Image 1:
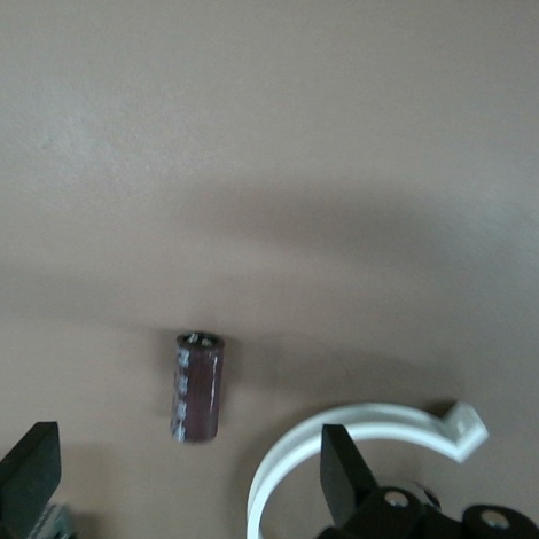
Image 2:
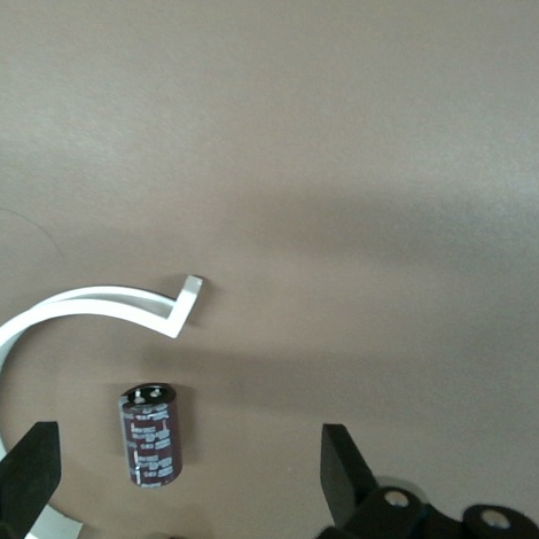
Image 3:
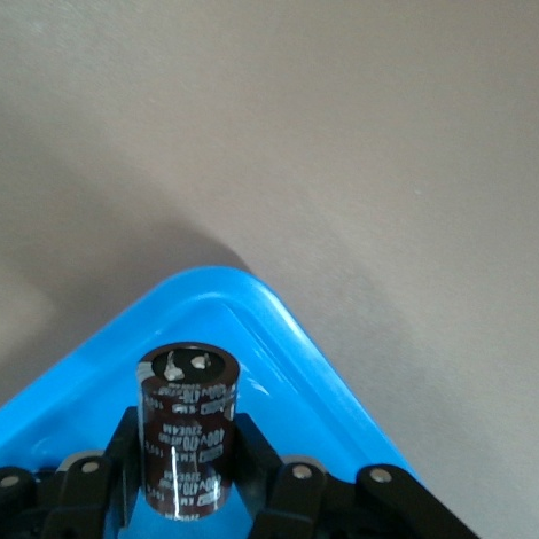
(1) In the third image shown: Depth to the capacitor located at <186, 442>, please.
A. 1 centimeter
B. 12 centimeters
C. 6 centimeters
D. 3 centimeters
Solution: B
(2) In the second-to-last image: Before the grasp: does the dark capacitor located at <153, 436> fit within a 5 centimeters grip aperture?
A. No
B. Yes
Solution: B
